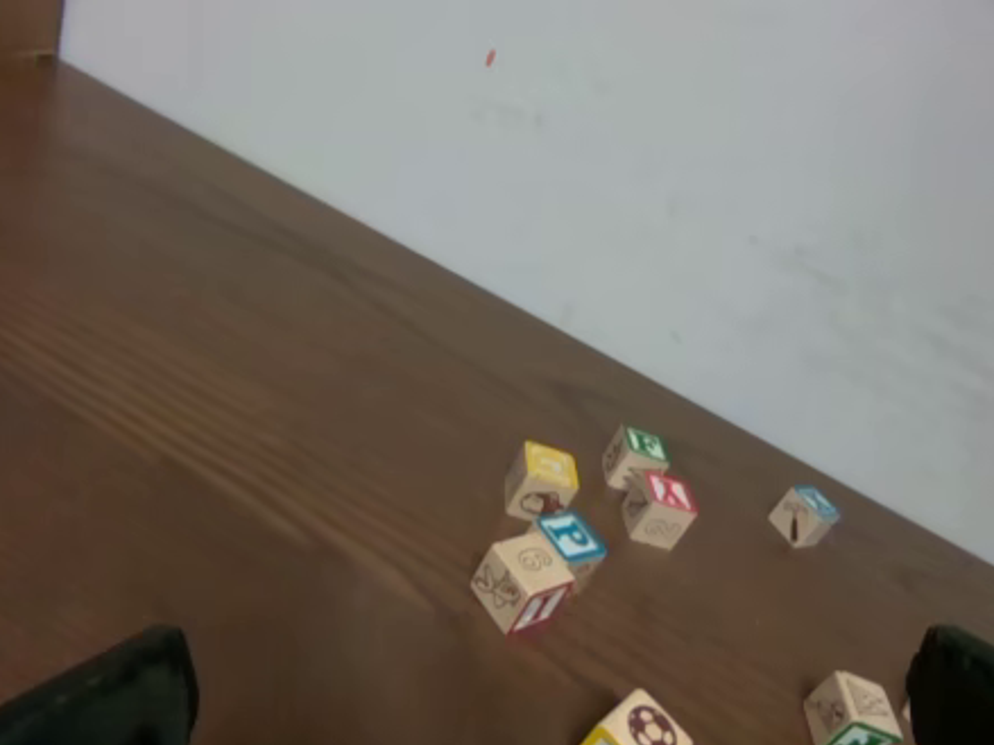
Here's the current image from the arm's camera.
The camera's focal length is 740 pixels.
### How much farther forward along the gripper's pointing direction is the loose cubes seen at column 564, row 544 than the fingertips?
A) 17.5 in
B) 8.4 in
B

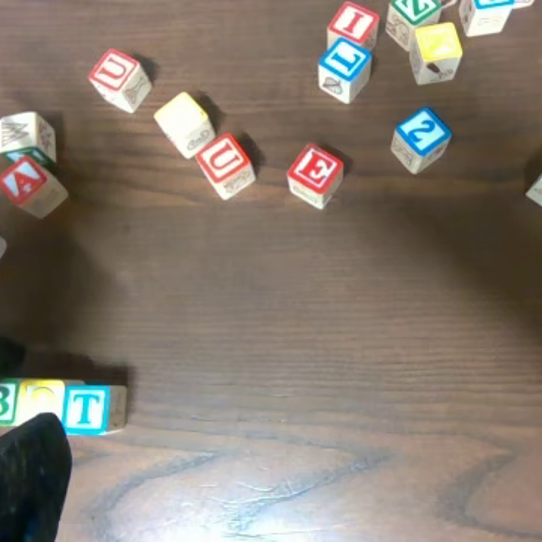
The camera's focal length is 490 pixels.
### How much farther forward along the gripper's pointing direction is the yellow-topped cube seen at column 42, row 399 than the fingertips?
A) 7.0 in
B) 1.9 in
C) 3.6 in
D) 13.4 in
A

